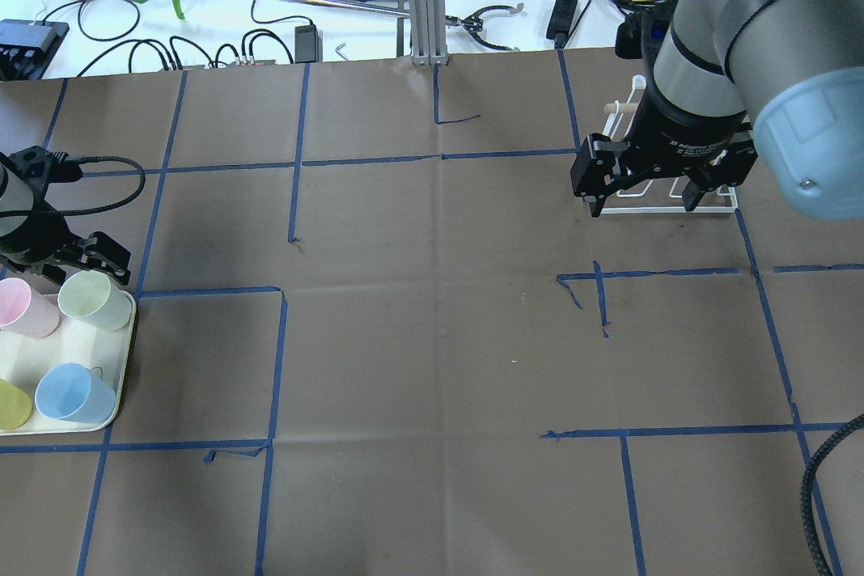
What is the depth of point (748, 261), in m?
0.87
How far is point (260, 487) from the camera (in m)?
0.77
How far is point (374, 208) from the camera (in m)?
0.95
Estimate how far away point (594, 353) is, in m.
0.82
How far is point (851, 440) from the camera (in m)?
0.75
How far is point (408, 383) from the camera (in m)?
0.82
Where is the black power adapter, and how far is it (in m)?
(307, 39), 1.217 m
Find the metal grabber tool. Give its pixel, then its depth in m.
(473, 23), 1.206 m
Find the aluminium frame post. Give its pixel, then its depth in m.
(429, 47), 1.032 m
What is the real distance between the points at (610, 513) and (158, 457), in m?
0.62
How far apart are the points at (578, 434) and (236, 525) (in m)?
0.47
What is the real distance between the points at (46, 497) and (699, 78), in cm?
91.7
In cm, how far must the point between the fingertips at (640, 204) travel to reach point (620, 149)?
10.8
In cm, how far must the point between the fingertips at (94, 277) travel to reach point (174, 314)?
14.4
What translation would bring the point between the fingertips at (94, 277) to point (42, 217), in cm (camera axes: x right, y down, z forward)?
2.4, -6.4, -13.8
